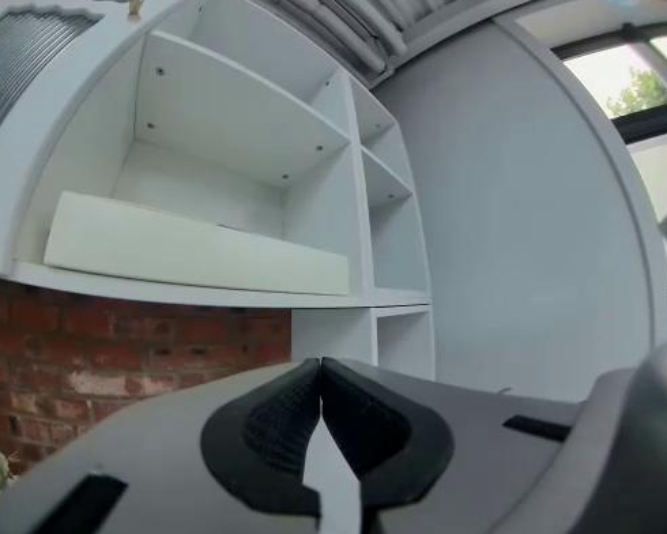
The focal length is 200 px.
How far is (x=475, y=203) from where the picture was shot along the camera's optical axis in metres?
0.76

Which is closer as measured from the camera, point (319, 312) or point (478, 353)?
point (319, 312)

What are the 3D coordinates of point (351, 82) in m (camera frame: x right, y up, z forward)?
(0.064, 0.539, 0.475)

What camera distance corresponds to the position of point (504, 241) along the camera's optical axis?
0.68m

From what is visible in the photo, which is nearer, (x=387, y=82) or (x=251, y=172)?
(x=251, y=172)

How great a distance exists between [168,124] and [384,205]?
0.60m

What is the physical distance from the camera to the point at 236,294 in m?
0.18

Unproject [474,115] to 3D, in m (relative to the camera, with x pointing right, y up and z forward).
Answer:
(0.697, 0.717, 0.748)

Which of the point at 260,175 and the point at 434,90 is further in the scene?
the point at 434,90

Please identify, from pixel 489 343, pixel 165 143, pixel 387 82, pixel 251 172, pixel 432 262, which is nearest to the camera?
pixel 165 143

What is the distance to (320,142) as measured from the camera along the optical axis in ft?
1.21

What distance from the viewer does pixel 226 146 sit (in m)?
0.35

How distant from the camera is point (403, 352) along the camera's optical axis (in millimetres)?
547

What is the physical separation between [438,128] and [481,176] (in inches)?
13.82

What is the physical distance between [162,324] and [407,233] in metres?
0.65

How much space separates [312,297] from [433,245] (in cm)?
79.3

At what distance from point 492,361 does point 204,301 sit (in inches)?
37.09

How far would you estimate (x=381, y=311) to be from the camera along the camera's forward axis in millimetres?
348

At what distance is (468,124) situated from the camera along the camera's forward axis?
769 mm

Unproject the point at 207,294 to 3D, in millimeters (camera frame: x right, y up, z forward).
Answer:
(-107, -25, 157)

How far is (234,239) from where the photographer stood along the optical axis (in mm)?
180

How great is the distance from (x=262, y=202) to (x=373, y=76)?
1.15 metres

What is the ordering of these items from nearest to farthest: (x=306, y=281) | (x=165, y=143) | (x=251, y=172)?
(x=306, y=281) → (x=165, y=143) → (x=251, y=172)
